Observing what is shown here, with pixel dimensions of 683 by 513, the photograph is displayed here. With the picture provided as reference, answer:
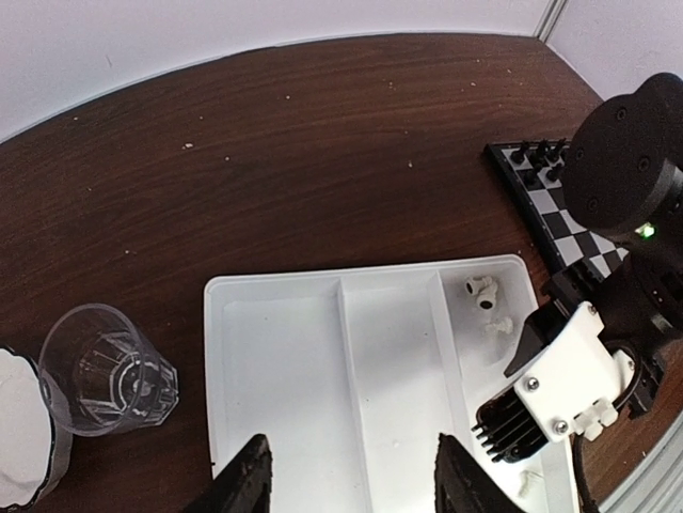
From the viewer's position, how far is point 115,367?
0.25 m

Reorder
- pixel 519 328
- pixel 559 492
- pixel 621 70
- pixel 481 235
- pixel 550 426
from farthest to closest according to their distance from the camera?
pixel 621 70 > pixel 481 235 > pixel 519 328 > pixel 559 492 > pixel 550 426

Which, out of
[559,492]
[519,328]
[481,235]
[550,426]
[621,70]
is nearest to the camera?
[550,426]

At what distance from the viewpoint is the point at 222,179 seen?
35.0 centimetres

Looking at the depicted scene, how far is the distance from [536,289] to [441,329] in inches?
4.87

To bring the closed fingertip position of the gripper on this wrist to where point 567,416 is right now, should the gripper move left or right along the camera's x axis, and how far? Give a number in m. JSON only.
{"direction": "right", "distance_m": 0.100}

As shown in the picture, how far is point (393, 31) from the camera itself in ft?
1.76

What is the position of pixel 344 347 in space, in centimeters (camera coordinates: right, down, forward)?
(-0.5, 6.5, 28.6)

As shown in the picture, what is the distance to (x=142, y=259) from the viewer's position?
11.85 inches

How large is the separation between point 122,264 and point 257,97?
0.857 feet

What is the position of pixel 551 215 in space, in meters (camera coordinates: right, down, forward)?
(0.225, -0.058, 0.359)

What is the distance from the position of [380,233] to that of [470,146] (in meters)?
0.18

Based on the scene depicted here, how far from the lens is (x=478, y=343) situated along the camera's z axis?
299mm

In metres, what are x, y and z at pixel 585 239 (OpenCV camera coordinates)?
(0.268, -0.031, 0.351)

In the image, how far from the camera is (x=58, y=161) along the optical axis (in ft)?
1.12

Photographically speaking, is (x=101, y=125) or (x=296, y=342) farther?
(x=101, y=125)

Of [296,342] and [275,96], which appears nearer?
[296,342]

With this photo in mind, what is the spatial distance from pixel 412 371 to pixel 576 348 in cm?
15.4

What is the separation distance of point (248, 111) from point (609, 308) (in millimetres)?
415

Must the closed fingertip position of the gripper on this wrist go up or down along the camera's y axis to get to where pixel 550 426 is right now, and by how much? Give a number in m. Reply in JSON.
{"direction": "down", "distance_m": 0.020}

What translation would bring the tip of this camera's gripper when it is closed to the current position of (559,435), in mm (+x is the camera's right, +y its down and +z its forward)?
(95, 24, 40)

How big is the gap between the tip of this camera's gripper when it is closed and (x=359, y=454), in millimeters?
181

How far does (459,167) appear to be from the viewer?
39.3cm

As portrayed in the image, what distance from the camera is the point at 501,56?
1.784 ft

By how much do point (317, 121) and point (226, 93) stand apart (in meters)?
0.13

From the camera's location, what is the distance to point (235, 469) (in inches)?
2.82

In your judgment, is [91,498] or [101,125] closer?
[91,498]
